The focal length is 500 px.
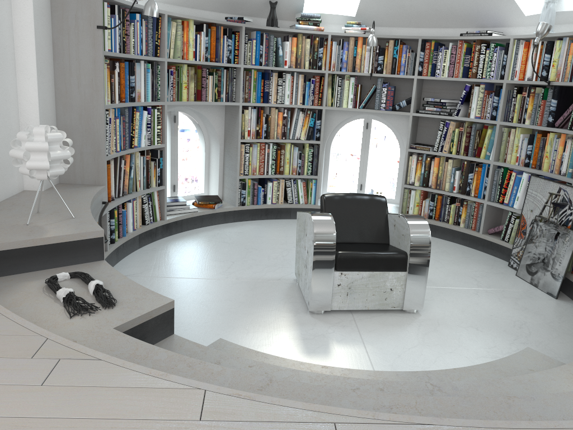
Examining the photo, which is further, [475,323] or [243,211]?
[243,211]

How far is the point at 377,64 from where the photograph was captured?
208 inches

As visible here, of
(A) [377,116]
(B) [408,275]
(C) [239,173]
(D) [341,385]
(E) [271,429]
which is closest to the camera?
(E) [271,429]

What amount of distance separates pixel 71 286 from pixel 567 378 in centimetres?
229

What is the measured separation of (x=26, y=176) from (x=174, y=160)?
6006mm

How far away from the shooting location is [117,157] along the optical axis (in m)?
4.04

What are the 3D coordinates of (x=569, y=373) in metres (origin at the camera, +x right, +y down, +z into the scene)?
(1.27, 0.77, 2.21)

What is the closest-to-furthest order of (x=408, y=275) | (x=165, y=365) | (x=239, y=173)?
(x=165, y=365)
(x=408, y=275)
(x=239, y=173)

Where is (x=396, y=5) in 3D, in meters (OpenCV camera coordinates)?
(1.14, -2.01, 5.13)

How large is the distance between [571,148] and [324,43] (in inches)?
102

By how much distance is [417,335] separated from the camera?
3.18 m

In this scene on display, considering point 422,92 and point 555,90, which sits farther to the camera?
point 422,92

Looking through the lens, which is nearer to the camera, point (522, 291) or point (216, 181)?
point (522, 291)

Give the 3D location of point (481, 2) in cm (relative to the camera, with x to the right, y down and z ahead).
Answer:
(185, -187, 470)

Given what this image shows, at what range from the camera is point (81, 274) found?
8.04ft

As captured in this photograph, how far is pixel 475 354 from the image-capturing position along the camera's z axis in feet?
9.84

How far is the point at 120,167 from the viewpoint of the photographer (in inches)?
160

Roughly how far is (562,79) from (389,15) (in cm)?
193

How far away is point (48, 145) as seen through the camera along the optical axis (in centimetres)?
266

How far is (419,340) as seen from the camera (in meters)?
3.12

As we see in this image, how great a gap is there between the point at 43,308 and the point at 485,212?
4.07m

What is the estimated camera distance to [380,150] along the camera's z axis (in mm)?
30681

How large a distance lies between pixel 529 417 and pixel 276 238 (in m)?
3.45
